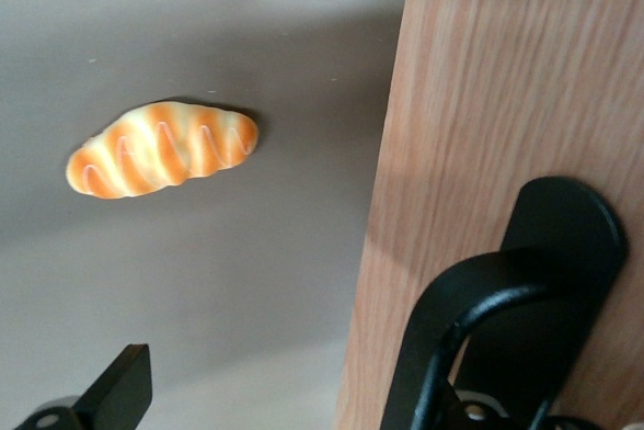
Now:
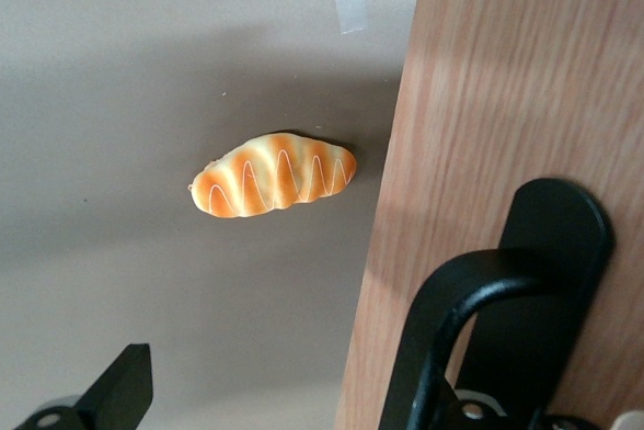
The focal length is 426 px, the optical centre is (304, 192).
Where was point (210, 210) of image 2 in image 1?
[90, 191]
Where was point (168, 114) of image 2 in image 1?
[29, 87]
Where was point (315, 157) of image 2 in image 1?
[203, 127]
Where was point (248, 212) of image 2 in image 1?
[133, 191]
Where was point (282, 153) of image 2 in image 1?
[160, 125]
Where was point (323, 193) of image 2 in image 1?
[220, 166]
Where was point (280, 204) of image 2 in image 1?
[170, 181]
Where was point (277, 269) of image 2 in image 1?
[189, 246]
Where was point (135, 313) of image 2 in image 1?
[37, 300]
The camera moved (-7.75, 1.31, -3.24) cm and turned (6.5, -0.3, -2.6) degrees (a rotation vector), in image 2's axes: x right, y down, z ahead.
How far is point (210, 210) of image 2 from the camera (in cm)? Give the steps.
Match in image 1: (90, 191)
Lens distortion: small
Without the rotation = (90, 191) rotated by (-6.5, 0.3, 2.6) degrees = (91, 230)
Disparity in x = 91 - 210 = -119 px
Pixels from centre = 91 - 304 = -213 px
Depth = (focal length × move right - pixels from centre × move ahead) / disparity = (426 × (-7.75) - (-213) × (-3.24)) / (-119) = (-3301.5 - 690.12) / (-119) = -3991.62 / (-119) = 33.5 cm
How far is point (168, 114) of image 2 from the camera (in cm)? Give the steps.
Match in image 1: (29, 87)
Lens distortion: small
Without the rotation = (29, 87) rotated by (-6.5, 0.3, 2.6) degrees = (42, 125)
Disparity in x = 42 - 168 = -126 px
Pixels from centre = 42 - 304 = -262 px
Depth = (focal length × move right - pixels from centre × move ahead) / disparity = (426 × (-7.75) - (-262) × (-3.24)) / (-126) = (-3301.5 - 848.88) / (-126) = -4150.38 / (-126) = 32.9 cm
